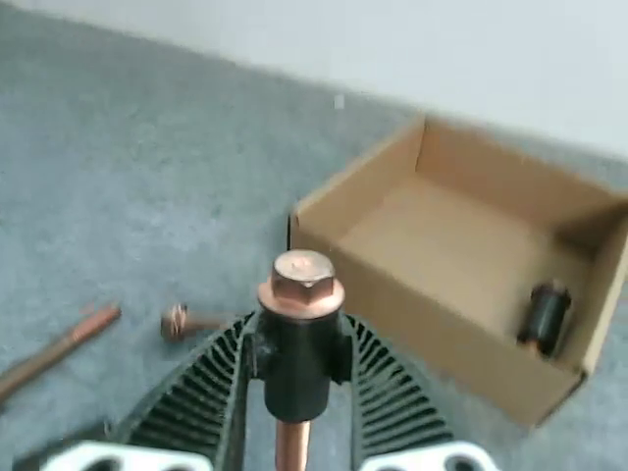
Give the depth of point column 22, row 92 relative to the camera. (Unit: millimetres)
That's 402 mm.
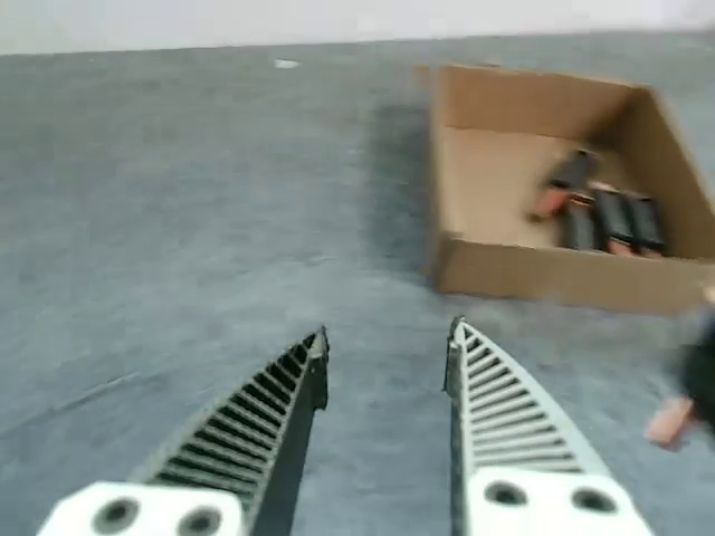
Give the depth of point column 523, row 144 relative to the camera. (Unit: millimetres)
That's 375 mm.
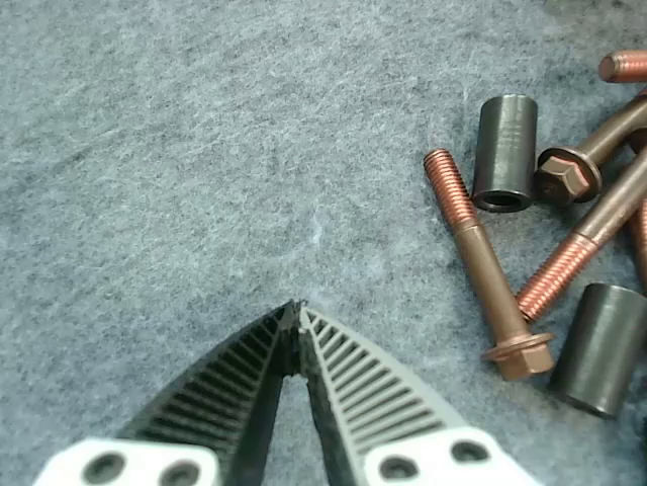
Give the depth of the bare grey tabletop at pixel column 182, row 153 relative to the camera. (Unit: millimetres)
That's 165 mm.
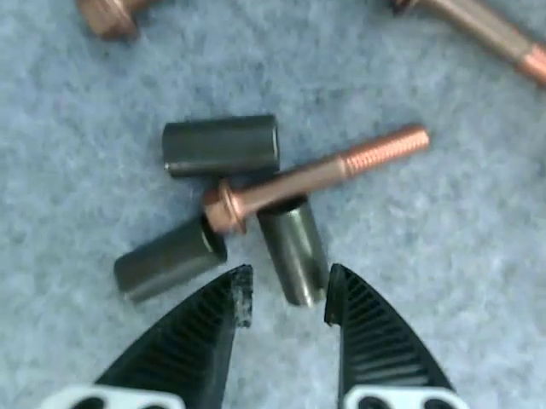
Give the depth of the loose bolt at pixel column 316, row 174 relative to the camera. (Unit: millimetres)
That's 122 mm.
